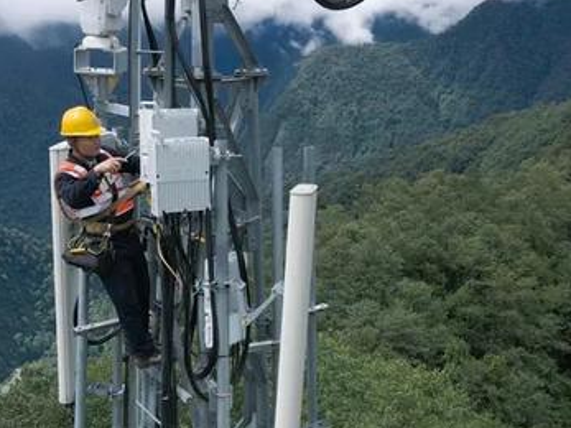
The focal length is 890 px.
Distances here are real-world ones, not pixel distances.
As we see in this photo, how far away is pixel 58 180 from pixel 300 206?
2.35m

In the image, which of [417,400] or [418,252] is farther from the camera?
[418,252]

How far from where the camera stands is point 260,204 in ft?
21.6

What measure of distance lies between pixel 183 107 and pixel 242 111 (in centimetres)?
46

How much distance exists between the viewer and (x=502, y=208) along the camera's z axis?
44346 mm

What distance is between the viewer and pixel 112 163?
625 centimetres

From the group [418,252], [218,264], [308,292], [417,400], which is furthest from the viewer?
[418,252]

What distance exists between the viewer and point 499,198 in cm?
4652

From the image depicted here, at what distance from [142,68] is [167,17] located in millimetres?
908

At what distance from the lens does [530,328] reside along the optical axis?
35507 mm

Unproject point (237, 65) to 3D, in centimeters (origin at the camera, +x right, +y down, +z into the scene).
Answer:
(-36, -111, 659)

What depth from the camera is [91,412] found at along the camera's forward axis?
21.6 m

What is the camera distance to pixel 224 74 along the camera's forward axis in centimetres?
629

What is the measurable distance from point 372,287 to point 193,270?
28.6 meters

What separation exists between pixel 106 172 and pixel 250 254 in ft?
4.41

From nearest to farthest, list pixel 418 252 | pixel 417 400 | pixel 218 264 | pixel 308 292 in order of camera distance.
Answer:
pixel 308 292 → pixel 218 264 → pixel 417 400 → pixel 418 252

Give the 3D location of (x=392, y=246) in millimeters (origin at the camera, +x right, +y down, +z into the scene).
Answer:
(4445, 1336, 37479)

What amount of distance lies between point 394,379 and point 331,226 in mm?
19923

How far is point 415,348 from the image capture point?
30.6 m

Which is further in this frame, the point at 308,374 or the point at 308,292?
the point at 308,374

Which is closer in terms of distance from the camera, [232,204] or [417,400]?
[232,204]

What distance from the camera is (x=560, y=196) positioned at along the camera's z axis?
150 feet

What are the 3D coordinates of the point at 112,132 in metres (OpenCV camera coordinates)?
(-1.32, -0.62, 6.71)
